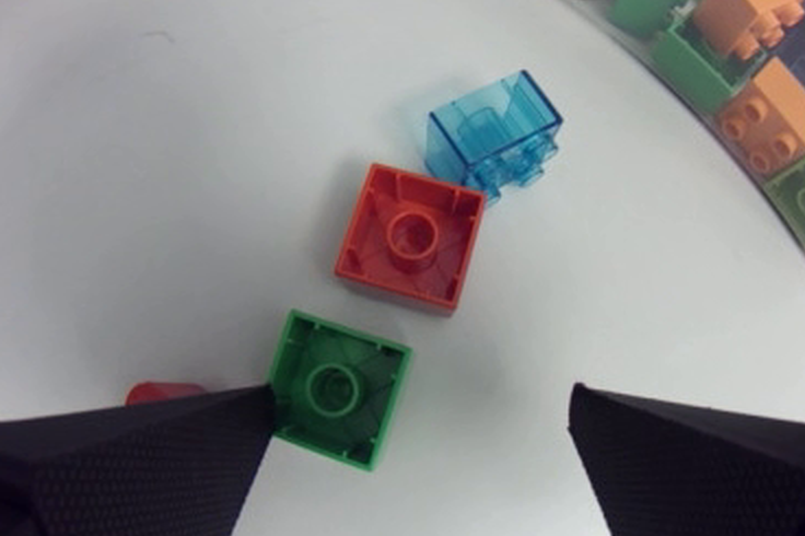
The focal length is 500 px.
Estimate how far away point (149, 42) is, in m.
0.164
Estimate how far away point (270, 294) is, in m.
0.143
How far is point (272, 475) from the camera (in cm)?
13.1
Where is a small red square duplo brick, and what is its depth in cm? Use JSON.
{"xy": [412, 230], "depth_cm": 13.3}
